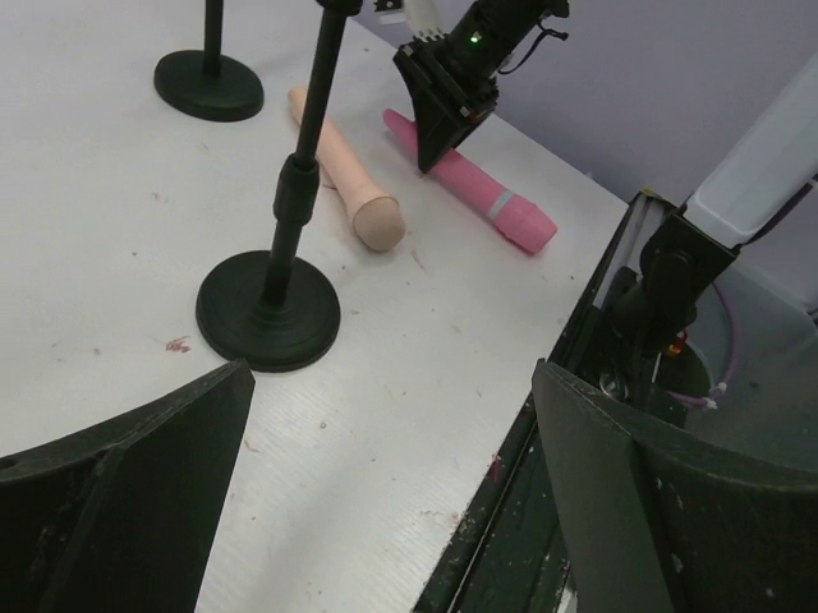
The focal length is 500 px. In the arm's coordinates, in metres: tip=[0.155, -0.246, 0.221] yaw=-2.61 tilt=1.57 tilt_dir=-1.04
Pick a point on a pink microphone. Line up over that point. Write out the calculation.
Pink microphone: at (518, 217)
Where the gripper would land: (292, 553)
Offset right in the image ≈ 0.177 m
Offset up in the image ≈ 0.324 m
Image right, in the arm's axes = (cos(yaw), sin(yaw)) = (cos(-2.61), sin(-2.61)) = (-0.862, -0.507)
Image up, in the arm's axes = (-sin(yaw), cos(yaw)) = (0.507, -0.862)
Move = offset right × image right + offset up × image up = 0.177 × (-0.862, -0.507) + 0.324 × (0.507, -0.862) = (0.012, -0.369) m
Goal = tip + move = (0.155, -0.246) + (0.012, -0.369) = (0.167, -0.615) m
Distance to move = √(0.012² + (-0.369)²) = 0.369 m
Lined up before moving (within 0.02 m)? 0.369 ≥ 0.02, so no
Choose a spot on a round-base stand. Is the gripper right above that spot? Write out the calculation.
Round-base stand: at (279, 339)
Where the gripper would land: (292, 553)
Offset right in the image ≈ -0.032 m
Offset up in the image ≈ 0.142 m
Image right, in the arm's axes = (cos(yaw), sin(yaw)) = (cos(-2.61), sin(-2.61)) = (-0.862, -0.507)
Image up, in the arm's axes = (-sin(yaw), cos(yaw)) = (0.507, -0.862)
Move = offset right × image right + offset up × image up = -0.032 × (-0.862, -0.507) + 0.142 × (0.507, -0.862) = (0.100, -0.106) m
Goal = tip + move = (0.155, -0.246) + (0.100, -0.106) = (0.255, -0.352) m
Distance to move = √(0.100² + (-0.106)²) = 0.146 m
Lined up (within 0.02 m)? 0.146 ≥ 0.02, so no
